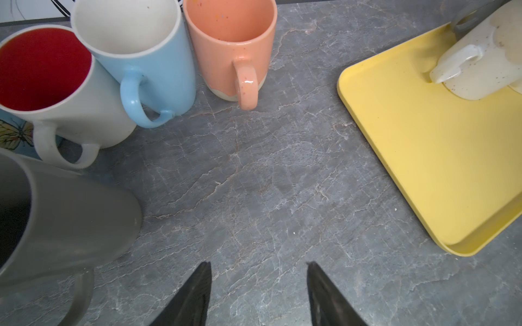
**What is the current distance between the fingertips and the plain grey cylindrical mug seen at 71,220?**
Roughly 12.1 centimeters

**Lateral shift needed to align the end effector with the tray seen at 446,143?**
Right: 27.5 centimeters

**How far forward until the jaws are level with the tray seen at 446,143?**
Roughly 18.6 centimeters

